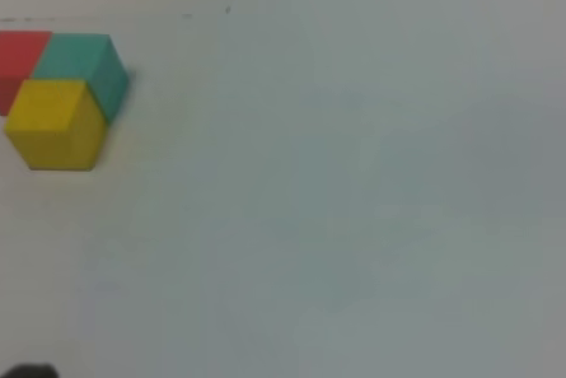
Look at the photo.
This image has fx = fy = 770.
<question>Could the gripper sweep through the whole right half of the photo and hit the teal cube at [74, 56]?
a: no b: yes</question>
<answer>a: no</answer>
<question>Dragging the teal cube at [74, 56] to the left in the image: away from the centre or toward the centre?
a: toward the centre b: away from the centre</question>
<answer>b: away from the centre</answer>
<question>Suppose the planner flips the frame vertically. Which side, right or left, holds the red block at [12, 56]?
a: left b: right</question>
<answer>a: left</answer>
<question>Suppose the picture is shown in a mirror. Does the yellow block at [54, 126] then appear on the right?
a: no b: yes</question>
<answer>b: yes</answer>
